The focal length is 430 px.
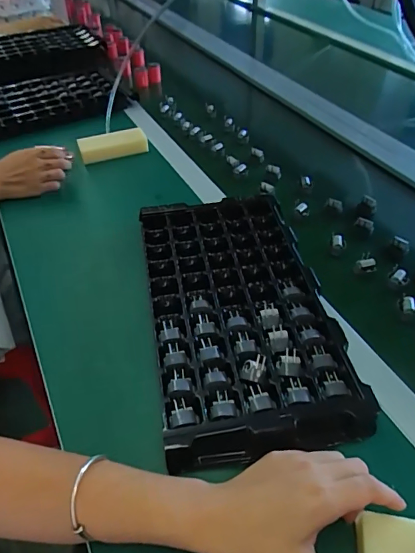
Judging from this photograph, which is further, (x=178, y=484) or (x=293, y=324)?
(x=293, y=324)

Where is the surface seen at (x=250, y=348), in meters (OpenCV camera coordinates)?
(0.046, 0.077, 0.455)

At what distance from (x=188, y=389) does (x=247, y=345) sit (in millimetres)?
81

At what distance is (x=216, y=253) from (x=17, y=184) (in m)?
0.350

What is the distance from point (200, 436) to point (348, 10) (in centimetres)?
167.7

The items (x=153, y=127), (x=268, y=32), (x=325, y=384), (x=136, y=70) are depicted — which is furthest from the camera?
(x=268, y=32)

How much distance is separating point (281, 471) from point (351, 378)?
135 millimetres

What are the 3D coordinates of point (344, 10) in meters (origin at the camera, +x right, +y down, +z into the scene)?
(0.502, -0.970, 1.554)

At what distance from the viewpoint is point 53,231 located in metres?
0.664

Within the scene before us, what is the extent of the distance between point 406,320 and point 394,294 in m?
0.044

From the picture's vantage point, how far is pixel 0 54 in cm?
106.3

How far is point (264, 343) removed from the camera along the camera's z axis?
457 mm

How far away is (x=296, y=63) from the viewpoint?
1583 millimetres

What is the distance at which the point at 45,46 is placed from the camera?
1083mm

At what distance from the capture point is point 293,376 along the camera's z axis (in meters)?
0.429

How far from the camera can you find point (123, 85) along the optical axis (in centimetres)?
93.4

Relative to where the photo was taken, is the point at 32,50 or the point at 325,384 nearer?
the point at 325,384

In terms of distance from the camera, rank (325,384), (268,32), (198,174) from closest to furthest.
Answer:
(325,384) → (198,174) → (268,32)

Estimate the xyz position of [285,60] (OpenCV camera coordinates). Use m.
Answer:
(0.288, -0.799, 1.576)

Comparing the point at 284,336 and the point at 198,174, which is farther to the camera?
the point at 198,174

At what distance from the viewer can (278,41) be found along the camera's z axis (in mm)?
1504

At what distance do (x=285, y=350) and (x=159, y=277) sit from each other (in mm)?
195

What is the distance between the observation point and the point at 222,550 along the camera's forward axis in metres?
0.306
